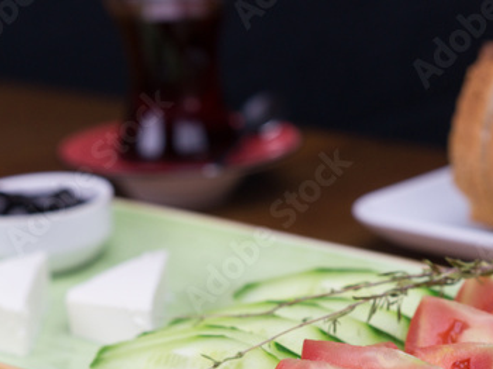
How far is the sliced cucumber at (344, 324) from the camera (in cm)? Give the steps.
Edges: (274, 313), (396, 342)
Actual size ≈ 4.7 cm
Size in the image = √((396 − 274)² + (342 − 313)²) = 125 px
Focal length ≈ 2480 px
Depth = focal length × actual size ÷ size in the image = 2480 × 4.7 ÷ 125 = 93.2 cm
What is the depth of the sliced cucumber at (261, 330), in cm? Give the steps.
Edges: (202, 322), (333, 339)
Actual size ≈ 5.0 cm
Size in the image = √((333 − 202)² + (339 − 322)²) = 132 px
Depth = focal length × actual size ÷ size in the image = 2480 × 5.0 ÷ 132 = 93.9 cm
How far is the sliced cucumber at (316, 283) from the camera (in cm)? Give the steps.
Edges: (232, 296), (375, 271)
Actual size ≈ 5.8 cm
Size in the image = √((375 − 232)² + (296 − 271)²) = 145 px
Depth = focal length × actual size ÷ size in the image = 2480 × 5.8 ÷ 145 = 99.2 cm
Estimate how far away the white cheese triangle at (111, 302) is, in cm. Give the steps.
Edges: (65, 303), (168, 258)
Actual size ≈ 4.5 cm
Size in the image = √((168 − 65)² + (303 − 258)²) = 112 px
Depth = focal length × actual size ÷ size in the image = 2480 × 4.5 ÷ 112 = 99.6 cm
